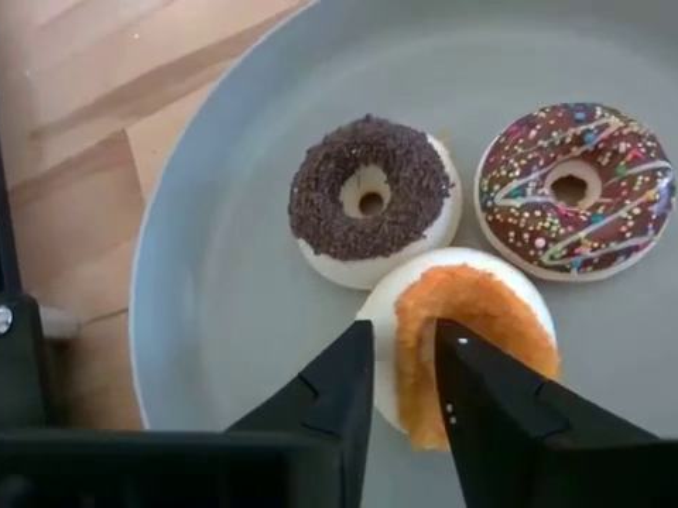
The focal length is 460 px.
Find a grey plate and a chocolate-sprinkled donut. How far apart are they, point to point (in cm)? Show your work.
Grey plate: pixel (677, 340), depth ~ 12.0 cm
Chocolate-sprinkled donut: pixel (574, 181), depth ~ 12.3 cm
Offset across the image ~ 5.0 cm
Depth offset = 12.3 - 12.0 = 0.3 cm
Total distance = sqrt(offset across the image**2 + depth offset**2) = sqrt(5.0**2 + 0.3**2) = 5.0 cm
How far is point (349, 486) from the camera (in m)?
0.06
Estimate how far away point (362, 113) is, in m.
0.15
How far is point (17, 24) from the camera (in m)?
0.21
